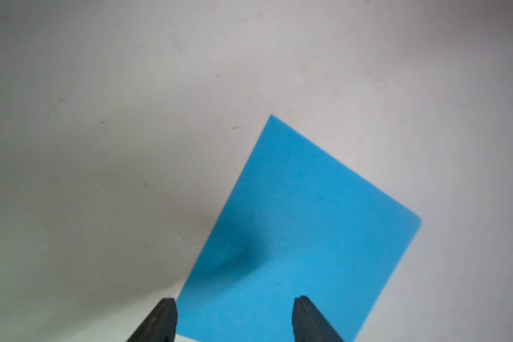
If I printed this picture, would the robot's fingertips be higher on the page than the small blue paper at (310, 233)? No.
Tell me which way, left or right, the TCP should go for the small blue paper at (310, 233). right
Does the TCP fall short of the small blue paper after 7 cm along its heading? No.
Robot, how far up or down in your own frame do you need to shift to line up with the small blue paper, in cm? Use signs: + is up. 1.4
